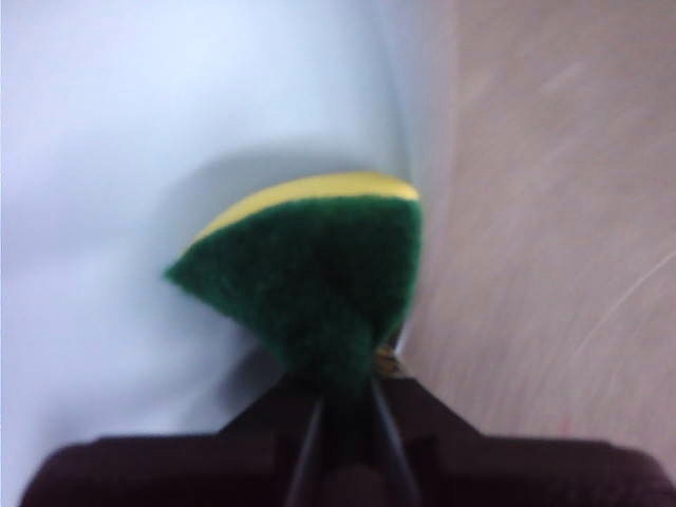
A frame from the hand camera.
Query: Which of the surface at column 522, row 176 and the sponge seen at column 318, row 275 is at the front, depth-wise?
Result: The sponge seen at column 318, row 275 is closer to the camera.
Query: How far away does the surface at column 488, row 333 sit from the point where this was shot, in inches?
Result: Roughly 12.9 inches.
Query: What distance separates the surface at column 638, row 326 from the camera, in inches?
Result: The camera is 14.8 inches from the surface at column 638, row 326.
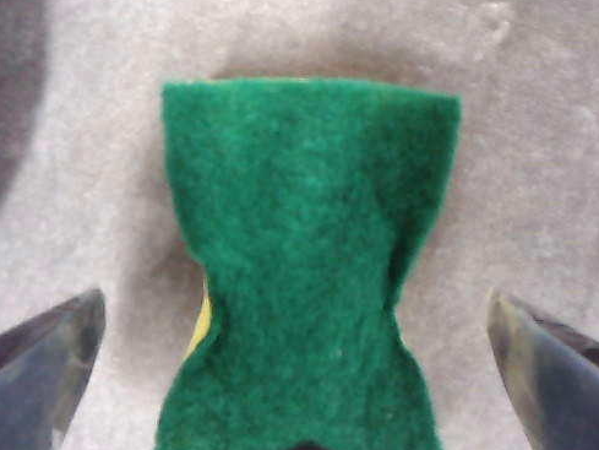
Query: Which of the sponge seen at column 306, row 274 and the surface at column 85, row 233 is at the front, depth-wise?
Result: The sponge seen at column 306, row 274 is closer to the camera.
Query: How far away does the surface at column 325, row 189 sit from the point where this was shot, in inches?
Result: Roughly 4.6 inches.
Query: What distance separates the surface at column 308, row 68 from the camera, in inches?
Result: The camera is 5.9 inches from the surface at column 308, row 68.
